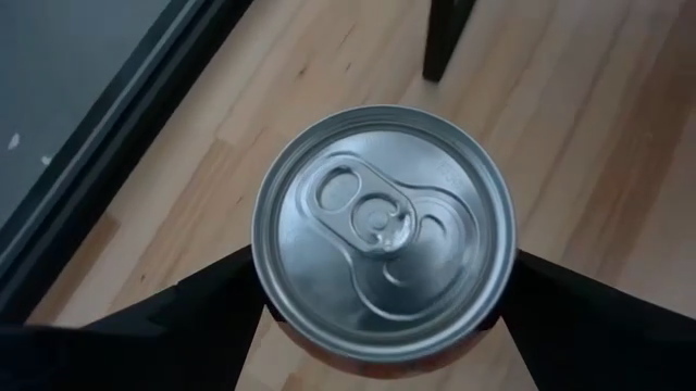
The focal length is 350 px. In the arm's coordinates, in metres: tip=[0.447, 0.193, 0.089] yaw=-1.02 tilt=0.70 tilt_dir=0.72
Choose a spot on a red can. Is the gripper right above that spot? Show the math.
Red can: pixel (383, 235)
Where the gripper would land: (382, 260)
Error right in the image ≈ 0.002 m
Error up in the image ≈ 0.000 m
Image right, in the arm's axes = (cos(yaw), sin(yaw)) = (cos(-1.02), sin(-1.02)) = (0.523, -0.852)
Image up, in the arm's axes = (-sin(yaw), cos(yaw)) = (0.852, 0.523)
Move = error right × image right + error up × image up = 0.002 × (0.523, -0.852) + 0.000 × (0.852, 0.523) = (0.001, -0.002) m
New position = tip + move = (0.447, 0.193) + (0.001, -0.002) = (0.448, 0.191) m
Distance to move = √(0.001² + (-0.002)²) = 0.002 m
Lined up (within 0.02 m)? 0.002 < 0.02, so yes
